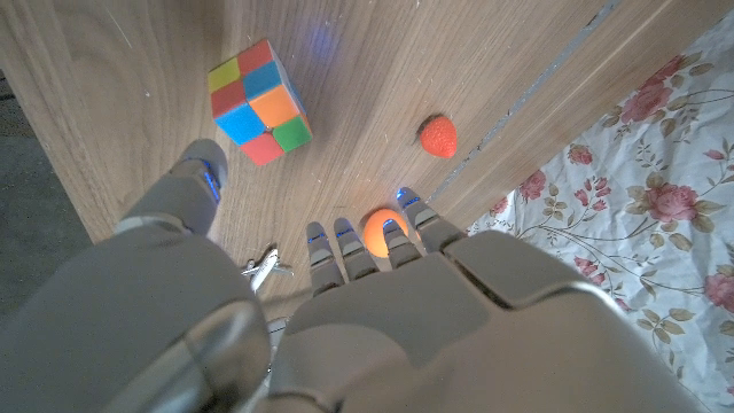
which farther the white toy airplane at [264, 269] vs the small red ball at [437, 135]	white toy airplane
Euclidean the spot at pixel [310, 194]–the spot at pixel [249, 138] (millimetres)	161
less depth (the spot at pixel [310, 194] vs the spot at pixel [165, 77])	spot at pixel [165, 77]
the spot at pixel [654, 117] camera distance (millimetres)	410
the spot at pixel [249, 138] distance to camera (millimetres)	179
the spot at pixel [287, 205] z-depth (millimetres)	340
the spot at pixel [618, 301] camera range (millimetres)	455
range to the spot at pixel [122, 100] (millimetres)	179
